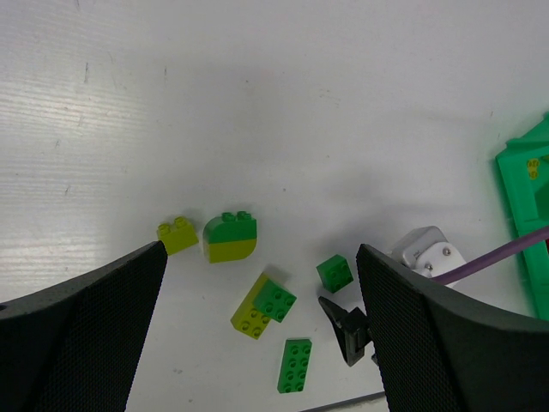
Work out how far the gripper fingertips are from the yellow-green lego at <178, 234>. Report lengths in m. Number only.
0.172
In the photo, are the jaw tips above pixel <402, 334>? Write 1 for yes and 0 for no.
1
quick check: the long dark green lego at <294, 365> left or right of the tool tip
right
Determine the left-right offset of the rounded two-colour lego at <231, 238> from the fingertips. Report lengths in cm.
left by 3.6
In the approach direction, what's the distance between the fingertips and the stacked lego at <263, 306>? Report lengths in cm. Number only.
5.6
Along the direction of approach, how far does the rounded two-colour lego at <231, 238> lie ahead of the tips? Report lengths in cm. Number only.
10.0
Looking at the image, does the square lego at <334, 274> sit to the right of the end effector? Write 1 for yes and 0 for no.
1
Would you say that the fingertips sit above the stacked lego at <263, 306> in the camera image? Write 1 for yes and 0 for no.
1
